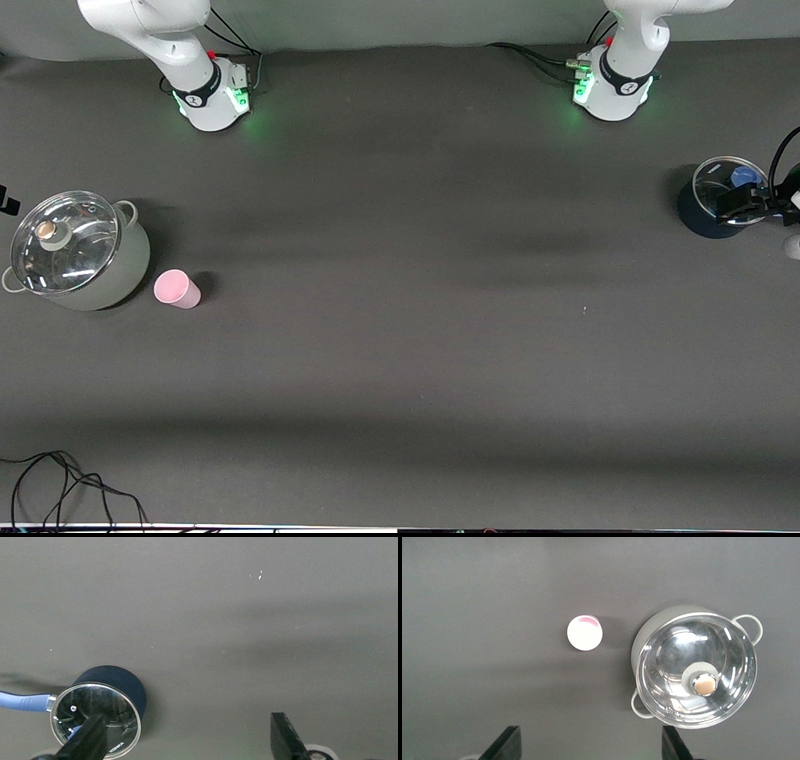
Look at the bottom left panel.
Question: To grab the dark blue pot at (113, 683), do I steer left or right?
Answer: Left

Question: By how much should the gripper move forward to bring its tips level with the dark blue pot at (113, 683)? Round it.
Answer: About 37 cm

